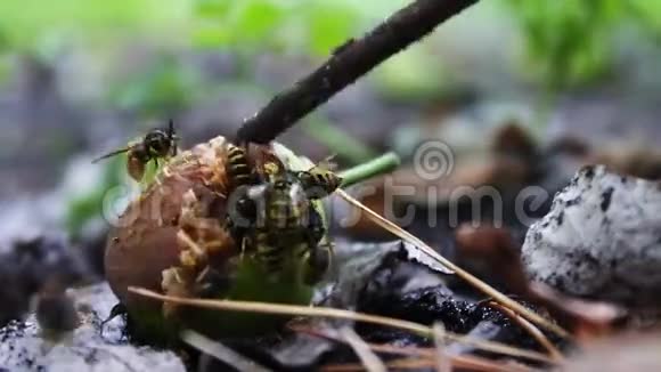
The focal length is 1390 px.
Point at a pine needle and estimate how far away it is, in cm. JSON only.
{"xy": [341, 314], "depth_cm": 23.9}
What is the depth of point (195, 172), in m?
0.25
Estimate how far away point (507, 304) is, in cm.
24.3
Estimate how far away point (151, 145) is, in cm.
26.2
